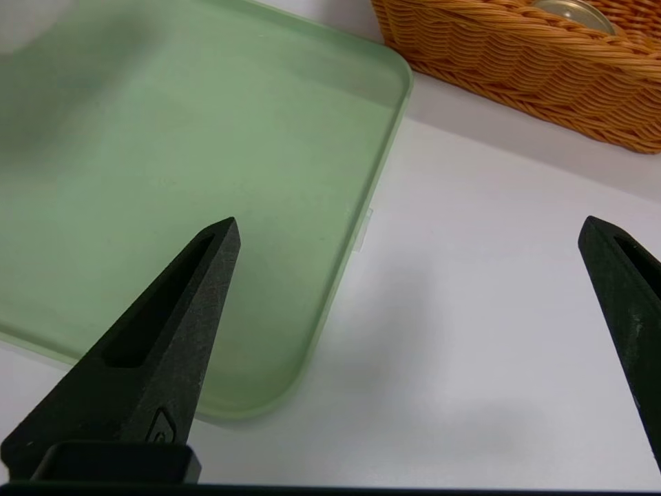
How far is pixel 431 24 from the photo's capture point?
0.28 meters

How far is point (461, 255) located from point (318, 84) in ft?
0.52

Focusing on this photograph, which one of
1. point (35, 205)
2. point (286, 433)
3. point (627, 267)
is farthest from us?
point (35, 205)

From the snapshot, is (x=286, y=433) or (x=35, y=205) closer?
(x=286, y=433)

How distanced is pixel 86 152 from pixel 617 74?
1.040 feet

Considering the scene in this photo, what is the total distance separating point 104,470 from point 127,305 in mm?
197

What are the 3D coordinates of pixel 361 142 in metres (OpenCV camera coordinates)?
(0.021, -0.070, 0.297)

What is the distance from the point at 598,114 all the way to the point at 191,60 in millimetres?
284

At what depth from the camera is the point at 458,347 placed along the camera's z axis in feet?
0.78

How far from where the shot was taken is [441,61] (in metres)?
0.31

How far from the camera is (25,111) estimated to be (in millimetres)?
290

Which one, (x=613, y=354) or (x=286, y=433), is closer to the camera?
(x=286, y=433)

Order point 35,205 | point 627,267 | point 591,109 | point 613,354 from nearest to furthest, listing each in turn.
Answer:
point 627,267
point 613,354
point 35,205
point 591,109

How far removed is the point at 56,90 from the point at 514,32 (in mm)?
282

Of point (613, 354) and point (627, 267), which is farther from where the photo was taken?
point (613, 354)

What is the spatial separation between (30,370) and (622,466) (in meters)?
0.30

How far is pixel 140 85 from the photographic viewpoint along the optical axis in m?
0.31

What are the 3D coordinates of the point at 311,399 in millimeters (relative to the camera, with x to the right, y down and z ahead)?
(-9, 76, 223)

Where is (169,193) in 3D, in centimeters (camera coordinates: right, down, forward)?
(-9.3, -3.1, 27.0)

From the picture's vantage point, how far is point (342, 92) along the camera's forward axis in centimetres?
31.5

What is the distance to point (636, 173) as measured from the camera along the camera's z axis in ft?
1.00

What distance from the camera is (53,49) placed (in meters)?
0.32

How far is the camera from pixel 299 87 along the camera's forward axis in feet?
1.03
